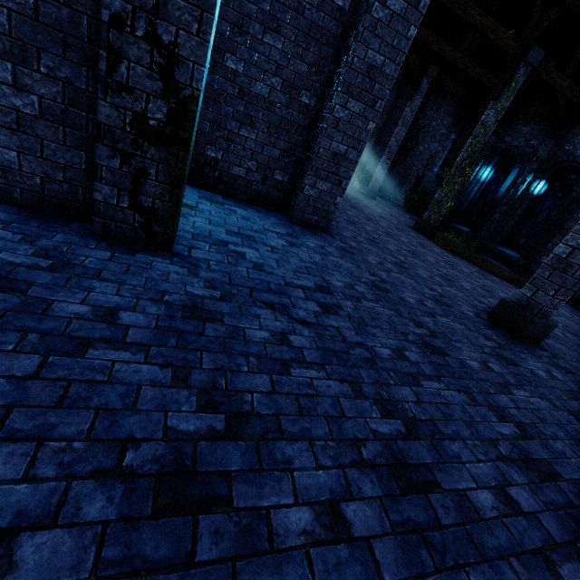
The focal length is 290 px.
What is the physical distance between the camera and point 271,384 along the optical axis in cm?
229

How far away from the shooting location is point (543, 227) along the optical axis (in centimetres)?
1250

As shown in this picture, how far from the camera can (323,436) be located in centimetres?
206

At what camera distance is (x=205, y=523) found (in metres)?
1.40

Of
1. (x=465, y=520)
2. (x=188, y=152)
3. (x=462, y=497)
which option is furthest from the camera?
(x=188, y=152)

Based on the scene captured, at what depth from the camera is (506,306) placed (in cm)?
548

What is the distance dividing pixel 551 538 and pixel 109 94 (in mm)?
4898

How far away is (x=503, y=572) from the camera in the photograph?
1.70 m

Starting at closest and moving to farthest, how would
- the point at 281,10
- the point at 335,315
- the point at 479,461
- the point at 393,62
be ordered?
the point at 479,461 → the point at 335,315 → the point at 281,10 → the point at 393,62

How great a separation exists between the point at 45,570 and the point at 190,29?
355cm

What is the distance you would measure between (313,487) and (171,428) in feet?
2.99

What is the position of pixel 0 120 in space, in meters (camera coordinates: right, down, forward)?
(-2.72, -1.60, 2.73)

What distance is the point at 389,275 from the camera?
588 centimetres

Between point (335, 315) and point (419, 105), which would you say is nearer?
point (335, 315)

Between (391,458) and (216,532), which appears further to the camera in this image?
(391,458)

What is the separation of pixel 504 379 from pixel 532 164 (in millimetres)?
13923

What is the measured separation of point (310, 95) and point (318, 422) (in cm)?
604

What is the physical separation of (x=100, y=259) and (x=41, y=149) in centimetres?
127

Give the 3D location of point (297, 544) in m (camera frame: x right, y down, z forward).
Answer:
(0.04, 1.28, 1.46)

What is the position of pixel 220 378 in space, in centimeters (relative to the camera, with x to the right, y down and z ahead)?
(-52, 66, 216)

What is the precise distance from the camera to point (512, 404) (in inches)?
131

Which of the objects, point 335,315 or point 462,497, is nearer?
point 462,497

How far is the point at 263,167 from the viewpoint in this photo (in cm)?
627
